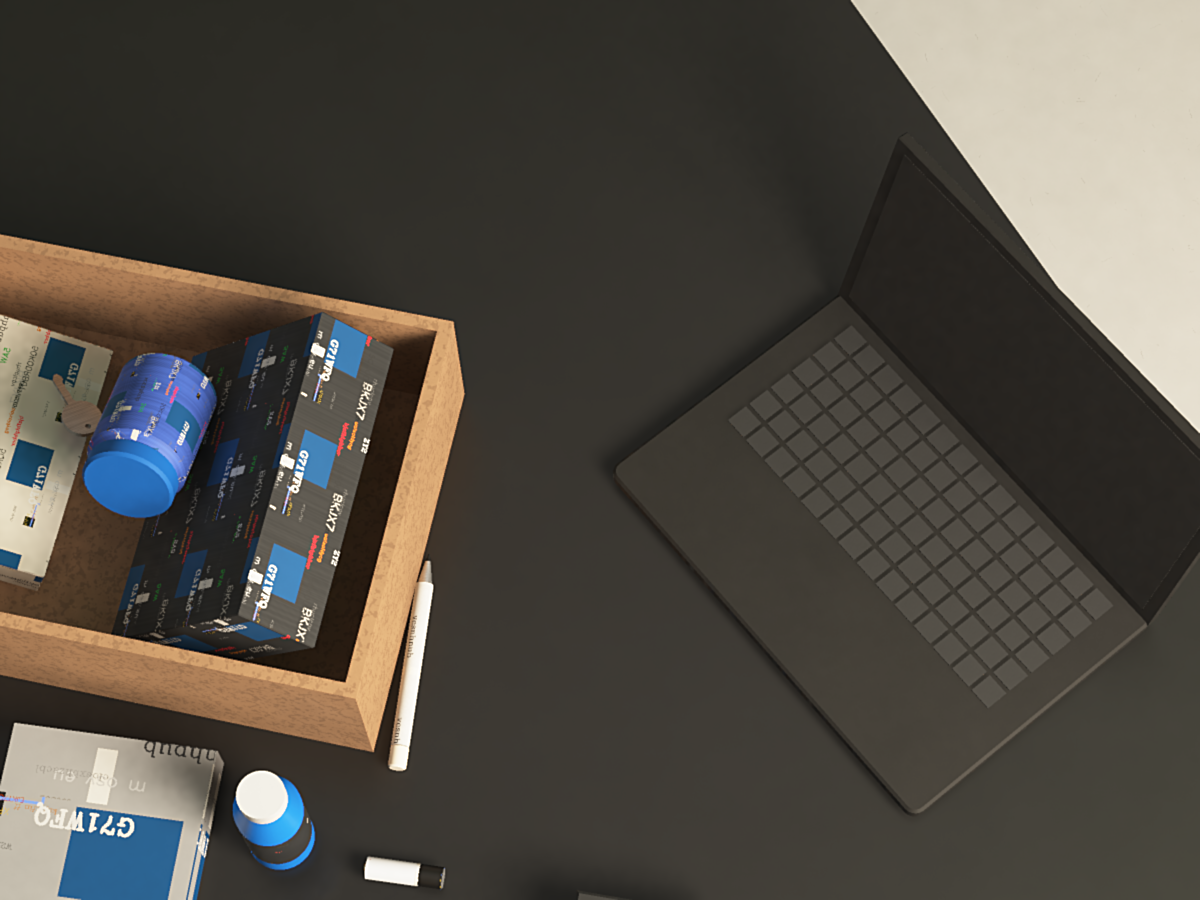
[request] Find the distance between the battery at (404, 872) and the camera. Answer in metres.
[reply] 1.81 m
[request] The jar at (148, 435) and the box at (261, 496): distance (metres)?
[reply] 0.08 m
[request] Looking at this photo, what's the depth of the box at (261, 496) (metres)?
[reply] 1.76 m
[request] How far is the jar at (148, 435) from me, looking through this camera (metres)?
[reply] 1.78 m
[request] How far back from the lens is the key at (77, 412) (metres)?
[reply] 1.89 m
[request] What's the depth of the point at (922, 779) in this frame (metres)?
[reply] 1.83 m
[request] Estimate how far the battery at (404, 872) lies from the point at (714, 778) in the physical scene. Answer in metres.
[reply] 0.21 m
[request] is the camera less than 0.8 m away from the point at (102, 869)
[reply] nope
